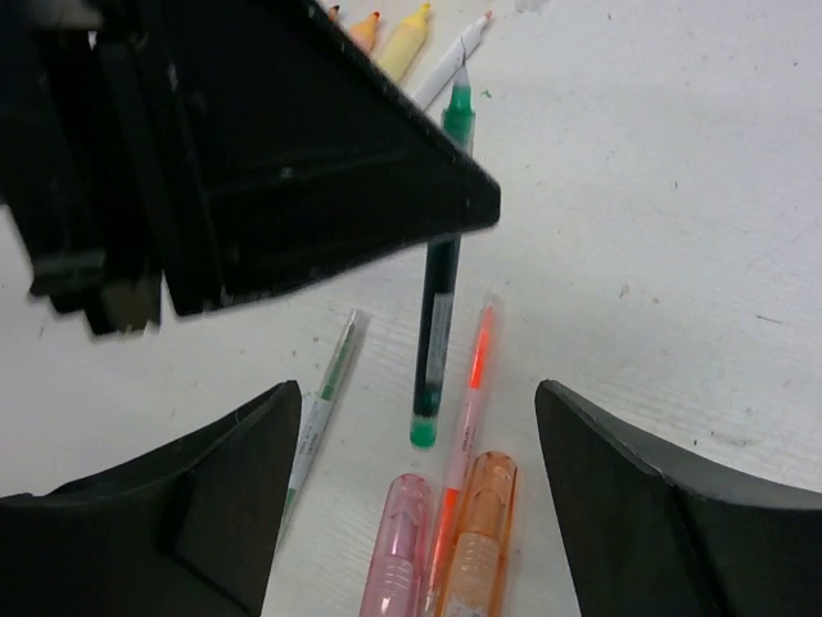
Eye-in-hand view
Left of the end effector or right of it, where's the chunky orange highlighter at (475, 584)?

Right

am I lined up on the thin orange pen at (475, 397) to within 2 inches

No

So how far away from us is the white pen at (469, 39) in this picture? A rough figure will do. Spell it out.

Thirteen inches

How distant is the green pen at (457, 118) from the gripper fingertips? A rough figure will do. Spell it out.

Three inches

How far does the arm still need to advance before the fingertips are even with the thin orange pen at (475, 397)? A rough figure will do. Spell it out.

Two inches

